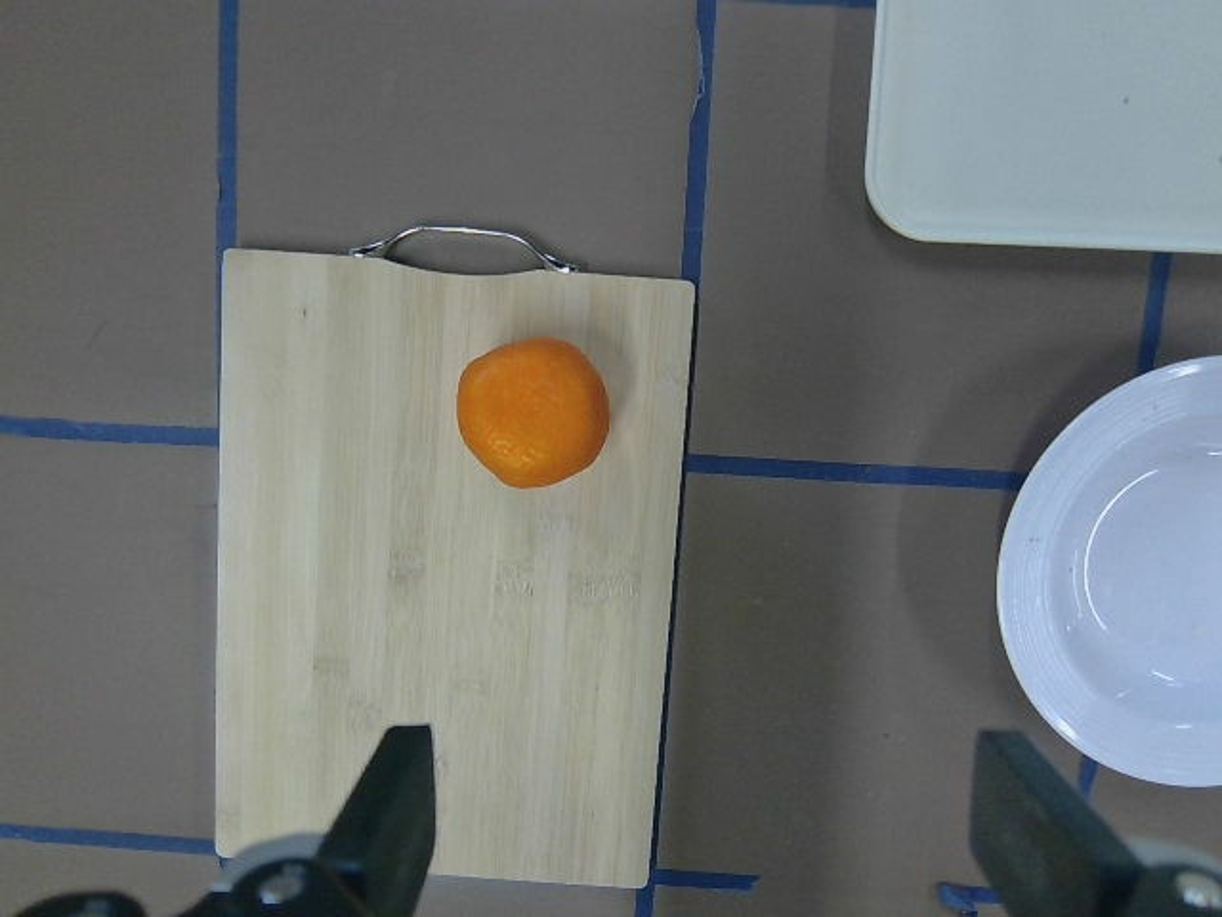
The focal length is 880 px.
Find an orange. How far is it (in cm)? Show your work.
Position in the image: (533, 411)
Opposite edges: (468, 444), (603, 377)
Apparent span = √((603 - 468)² + (444 - 377)²) = 151 px
Actual span ≈ 7.2 cm
Distance = focal length × actual span / apparent span = 880 × 7.2 / 151 = 42.0 cm
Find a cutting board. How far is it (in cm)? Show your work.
Position in the image: (365, 648)
Opposite edges: (217, 553), (673, 586)
Apparent span = √((673 - 217)² + (586 - 553)²) = 457 px
Actual span ≈ 24.5 cm
Distance = focal length × actual span / apparent span = 880 × 24.5 / 457 = 47.2 cm
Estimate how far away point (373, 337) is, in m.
0.459
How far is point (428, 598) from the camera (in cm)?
47.3
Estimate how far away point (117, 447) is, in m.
0.477
